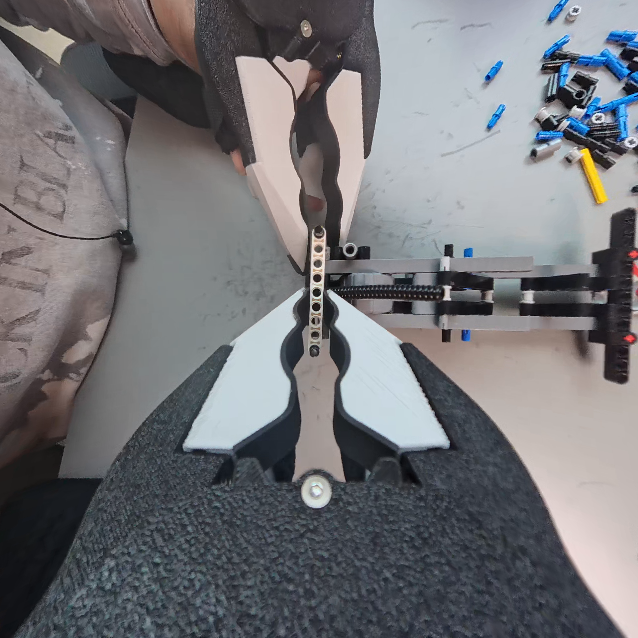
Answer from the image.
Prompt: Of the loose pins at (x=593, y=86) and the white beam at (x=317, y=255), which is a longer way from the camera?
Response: loose pins

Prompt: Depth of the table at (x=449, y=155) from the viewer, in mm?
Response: 207

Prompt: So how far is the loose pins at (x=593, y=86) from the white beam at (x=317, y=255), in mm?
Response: 234

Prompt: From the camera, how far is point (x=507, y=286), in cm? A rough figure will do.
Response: 19

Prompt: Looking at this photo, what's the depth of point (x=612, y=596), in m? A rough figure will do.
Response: 0.17

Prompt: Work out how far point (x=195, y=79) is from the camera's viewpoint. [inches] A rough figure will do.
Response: 9

